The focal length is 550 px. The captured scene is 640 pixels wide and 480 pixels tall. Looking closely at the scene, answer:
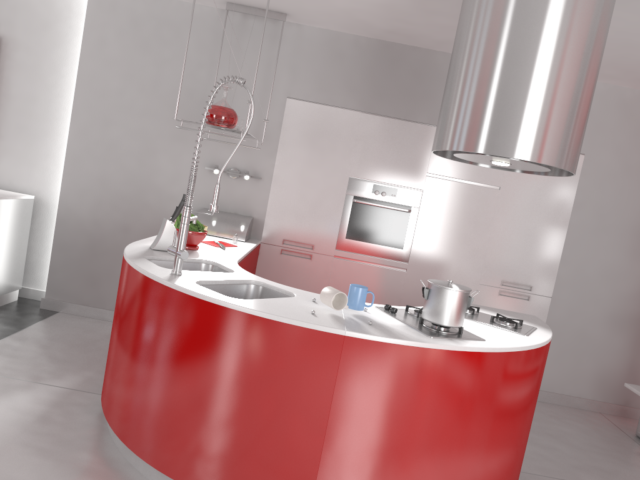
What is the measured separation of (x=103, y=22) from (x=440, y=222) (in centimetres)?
308

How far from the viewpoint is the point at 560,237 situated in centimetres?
445

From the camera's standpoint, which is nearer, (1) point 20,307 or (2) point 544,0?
(2) point 544,0

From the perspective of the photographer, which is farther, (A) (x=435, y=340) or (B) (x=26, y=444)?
(B) (x=26, y=444)

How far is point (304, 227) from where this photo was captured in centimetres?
445

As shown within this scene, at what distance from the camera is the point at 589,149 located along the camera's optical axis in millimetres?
4386

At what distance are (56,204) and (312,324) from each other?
11.2 ft

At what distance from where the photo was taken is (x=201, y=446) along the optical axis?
2227 mm

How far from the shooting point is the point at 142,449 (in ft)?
7.85

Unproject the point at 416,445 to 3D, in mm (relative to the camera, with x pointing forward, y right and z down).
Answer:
(2182, 380, 811)

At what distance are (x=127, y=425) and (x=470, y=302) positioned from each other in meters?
1.61

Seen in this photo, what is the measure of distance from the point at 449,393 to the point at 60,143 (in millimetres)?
3858

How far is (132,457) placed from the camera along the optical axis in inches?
98.9

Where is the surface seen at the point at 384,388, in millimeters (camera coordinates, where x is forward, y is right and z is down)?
(2117, 247, 567)

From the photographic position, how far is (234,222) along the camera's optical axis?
421 centimetres

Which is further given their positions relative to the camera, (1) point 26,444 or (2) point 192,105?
(2) point 192,105

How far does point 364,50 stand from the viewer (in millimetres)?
4321

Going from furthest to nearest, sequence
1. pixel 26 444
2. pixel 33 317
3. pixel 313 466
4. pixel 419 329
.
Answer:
pixel 33 317
pixel 26 444
pixel 419 329
pixel 313 466

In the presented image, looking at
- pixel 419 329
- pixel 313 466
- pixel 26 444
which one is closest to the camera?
pixel 313 466

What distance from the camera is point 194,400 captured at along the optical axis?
2.24 metres

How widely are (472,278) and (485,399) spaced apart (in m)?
2.28

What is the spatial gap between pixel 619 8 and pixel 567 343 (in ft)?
8.73

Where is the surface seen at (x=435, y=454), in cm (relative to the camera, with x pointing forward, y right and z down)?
(222, 46, 86)
